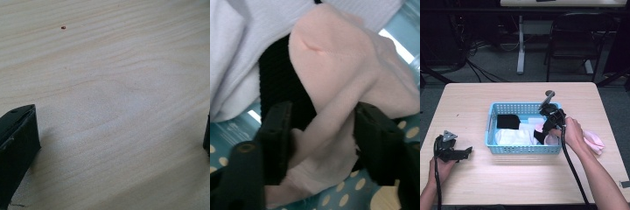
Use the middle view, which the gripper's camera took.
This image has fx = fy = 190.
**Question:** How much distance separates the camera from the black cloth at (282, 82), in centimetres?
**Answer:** About 12.8 centimetres

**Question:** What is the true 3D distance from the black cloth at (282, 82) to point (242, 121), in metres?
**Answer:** About 0.055 metres

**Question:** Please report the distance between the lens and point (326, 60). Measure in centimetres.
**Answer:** About 11.6 centimetres

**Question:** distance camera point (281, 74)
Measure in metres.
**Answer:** About 0.127 metres

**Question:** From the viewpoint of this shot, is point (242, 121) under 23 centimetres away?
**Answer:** Yes

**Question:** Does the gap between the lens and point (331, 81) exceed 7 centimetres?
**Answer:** Yes

